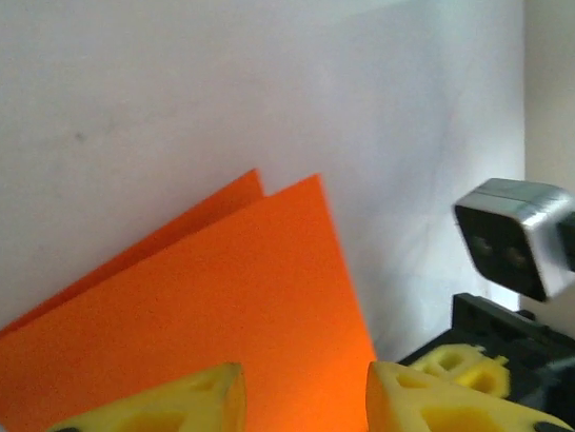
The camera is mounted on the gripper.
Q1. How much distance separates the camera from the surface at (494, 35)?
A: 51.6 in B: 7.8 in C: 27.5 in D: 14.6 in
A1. D: 14.6 in

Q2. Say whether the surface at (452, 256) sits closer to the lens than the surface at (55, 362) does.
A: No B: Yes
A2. A: No

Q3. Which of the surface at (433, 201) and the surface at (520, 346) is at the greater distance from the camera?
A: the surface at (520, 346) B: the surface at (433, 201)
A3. B: the surface at (433, 201)

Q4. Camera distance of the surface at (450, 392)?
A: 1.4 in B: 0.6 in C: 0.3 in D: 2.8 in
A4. D: 2.8 in

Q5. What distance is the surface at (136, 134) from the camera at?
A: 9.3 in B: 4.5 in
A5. B: 4.5 in

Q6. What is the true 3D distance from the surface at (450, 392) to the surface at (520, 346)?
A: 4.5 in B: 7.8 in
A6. A: 4.5 in

